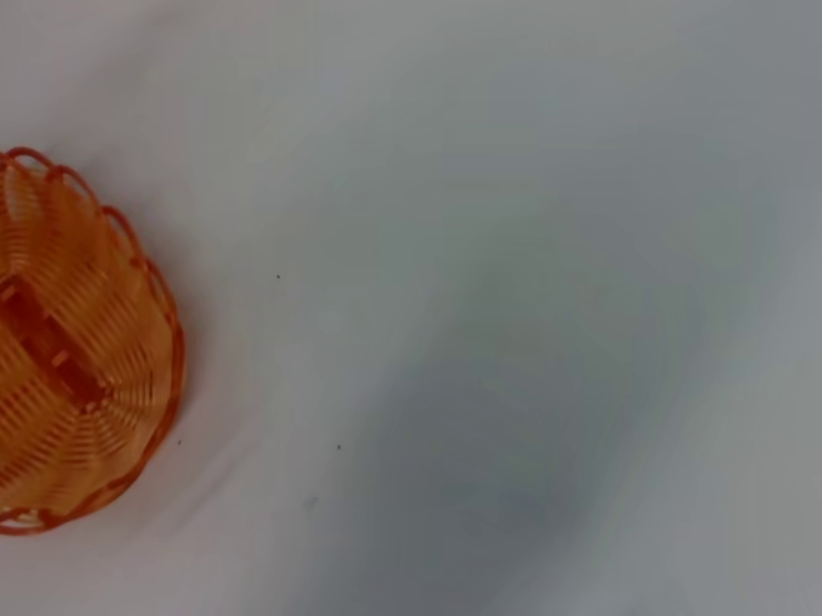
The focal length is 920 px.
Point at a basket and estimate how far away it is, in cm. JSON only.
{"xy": [59, 387], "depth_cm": 39.3}
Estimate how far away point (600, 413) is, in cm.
39.2
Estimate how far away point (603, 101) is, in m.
0.433
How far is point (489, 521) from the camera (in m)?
0.381
